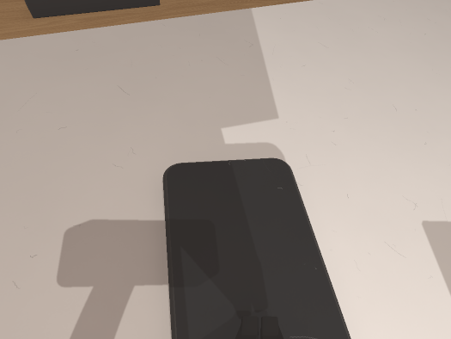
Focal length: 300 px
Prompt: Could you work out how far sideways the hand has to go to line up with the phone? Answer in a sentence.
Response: I'd say 4 mm to the left.

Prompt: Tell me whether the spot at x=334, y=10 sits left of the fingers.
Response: no

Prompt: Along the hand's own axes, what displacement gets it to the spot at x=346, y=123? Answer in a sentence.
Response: Go 62 mm to the right, 80 mm up and 120 mm forward.

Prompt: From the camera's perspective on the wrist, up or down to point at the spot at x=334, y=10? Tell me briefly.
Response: In the picture, up.

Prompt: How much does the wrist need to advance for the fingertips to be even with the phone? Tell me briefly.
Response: Approximately 21 mm.

